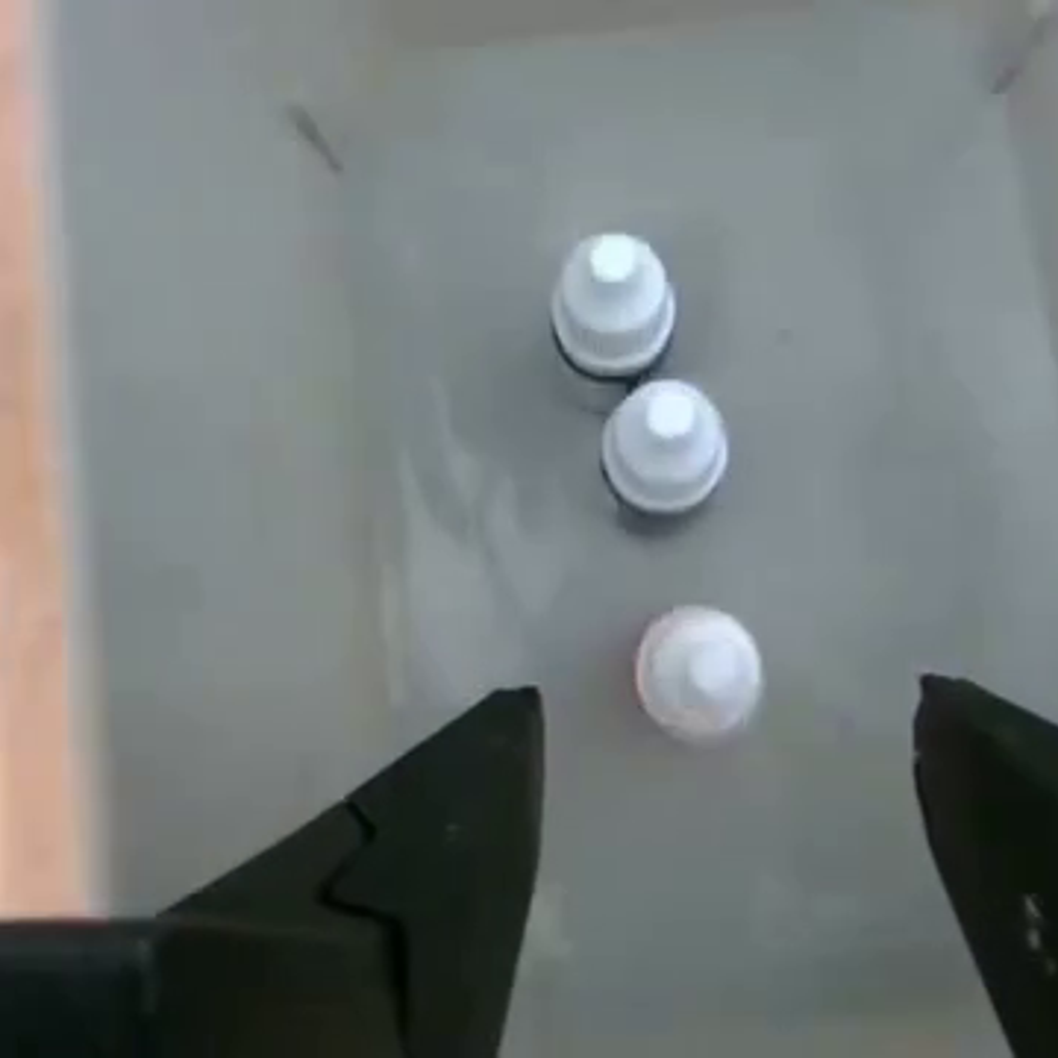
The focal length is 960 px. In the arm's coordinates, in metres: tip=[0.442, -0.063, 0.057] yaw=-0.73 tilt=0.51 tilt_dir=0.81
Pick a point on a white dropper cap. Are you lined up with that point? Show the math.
White dropper cap: at (615, 304)
Spot straight below the gripper: (701, 702)
Error right in the image ≈ -0.013 m
Error up in the image ≈ 0.052 m
Image right, in the arm's axes = (cos(yaw), sin(yaw)) = (cos(-0.73), sin(-0.73)) = (0.745, -0.667)
Image up, in the arm's axes = (-sin(yaw), cos(yaw)) = (0.667, 0.745)
Move = error right * image right + error up * image up = -0.013 * (0.745, -0.667) + 0.052 * (0.667, 0.745) = (0.025, 0.047) m
New position = tip + move = (0.442, -0.063) + (0.025, 0.047) = (0.467, -0.016) m
Distance to move = sqrt(0.025^2 + 0.047^2) = 0.053 m
Lined up (within 0.02 m)? 0.053 >= 0.02, so no
